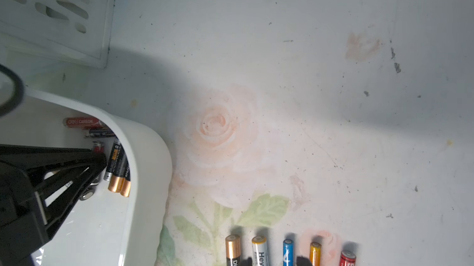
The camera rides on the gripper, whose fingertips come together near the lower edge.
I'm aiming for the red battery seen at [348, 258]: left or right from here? I'd say right.
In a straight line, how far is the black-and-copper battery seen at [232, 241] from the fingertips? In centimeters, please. The fingertips are 11.5 centimeters from the black-and-copper battery seen at [232, 241].
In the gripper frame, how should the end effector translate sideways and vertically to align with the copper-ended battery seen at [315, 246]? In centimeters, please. The sideways and vertical offset from the gripper's axis to the copper-ended battery seen at [315, 246] is 4.3 centimeters to the right and 7.7 centimeters down.
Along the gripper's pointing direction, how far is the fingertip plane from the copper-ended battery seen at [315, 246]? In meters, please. 0.073 meters along the approach axis.
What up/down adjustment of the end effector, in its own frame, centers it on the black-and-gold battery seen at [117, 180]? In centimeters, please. For the arm to point straight at the black-and-gold battery seen at [117, 180], its up/down shift in the tool frame is 3.3 centimeters down.
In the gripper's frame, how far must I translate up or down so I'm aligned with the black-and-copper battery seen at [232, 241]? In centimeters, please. In the gripper's own frame, the vertical correction needed to align with the black-and-copper battery seen at [232, 241] is 7.7 centimeters down.
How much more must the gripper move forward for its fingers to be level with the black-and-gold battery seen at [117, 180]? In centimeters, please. 10.7 centimeters or so.
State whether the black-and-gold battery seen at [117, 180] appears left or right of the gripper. Left!
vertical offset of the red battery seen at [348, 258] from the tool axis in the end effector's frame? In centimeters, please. The up/down offset of the red battery seen at [348, 258] from the tool axis, in the tool frame, is 8.0 centimeters down.
